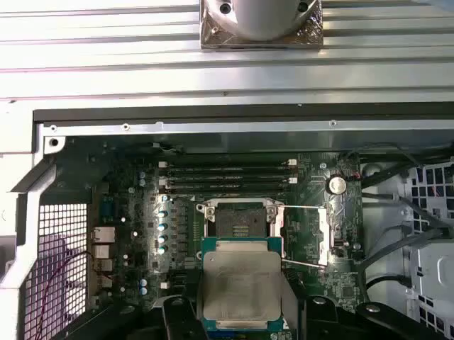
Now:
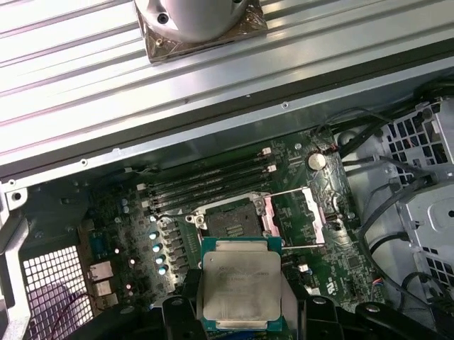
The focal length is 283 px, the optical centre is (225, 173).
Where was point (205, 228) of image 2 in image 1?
[213, 220]
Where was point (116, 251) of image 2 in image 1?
[122, 219]
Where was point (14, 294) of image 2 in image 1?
[26, 234]
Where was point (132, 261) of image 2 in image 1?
[134, 233]
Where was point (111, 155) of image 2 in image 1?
[153, 127]
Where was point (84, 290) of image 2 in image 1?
[84, 248]
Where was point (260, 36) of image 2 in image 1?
[313, 50]
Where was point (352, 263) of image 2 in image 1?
[346, 292]
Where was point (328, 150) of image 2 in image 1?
[352, 177]
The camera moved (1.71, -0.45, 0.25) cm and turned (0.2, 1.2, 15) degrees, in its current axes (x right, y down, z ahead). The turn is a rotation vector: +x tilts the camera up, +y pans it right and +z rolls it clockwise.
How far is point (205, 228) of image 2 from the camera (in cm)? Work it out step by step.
Match in image 1: (213, 220)
Lens distortion: small
With the camera's turn undone = (213, 220) rotated by (-0.2, -1.2, -15) degrees = (220, 223)
Disparity in x = 220 - 205 = 15 px
Pixels from centre = 220 - 225 = -5 px
Depth = (focal length · move right - pixels from centre · move ahead) / disparity = (283 · 1.71 - (-5) · 0.25) / 15 = (483.93 - (-1.25)) / 15 = 485.18 / 15 = 32.3 cm
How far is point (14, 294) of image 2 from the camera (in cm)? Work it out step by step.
Match in image 1: (26, 234)
Lens distortion: small
With the camera's turn undone = (26, 234) rotated by (-0.2, -1.2, -15) degrees = (40, 287)
Disparity in x = 40 - 14 = 26 px
Pixels from centre = 40 - 225 = -185 px
Depth = (focal length · move right - pixels from centre · move ahead) / disparity = (283 · 1.71 - (-185) · 0.25) / 26 = (483.93 - (-46.25)) / 26 = 530.18 / 26 = 20.4 cm
